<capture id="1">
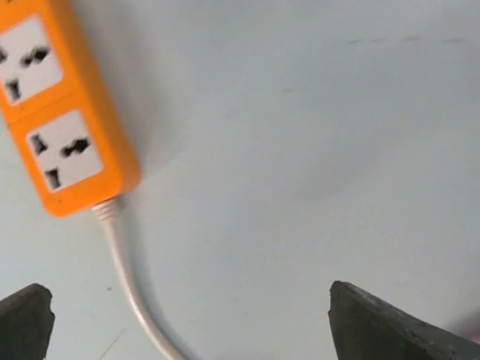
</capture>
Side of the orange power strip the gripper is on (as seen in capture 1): right
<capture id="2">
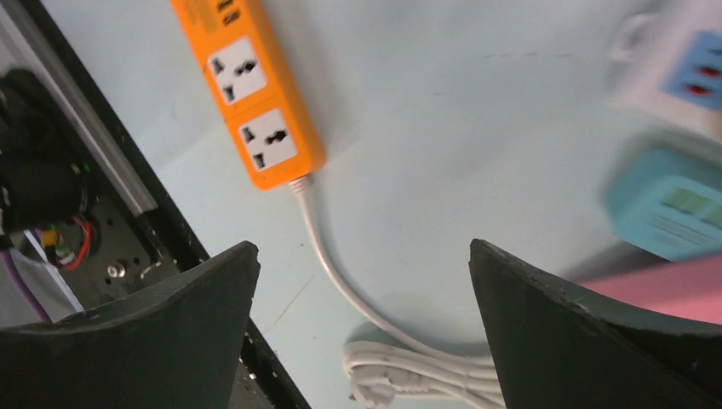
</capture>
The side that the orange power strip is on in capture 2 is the left.
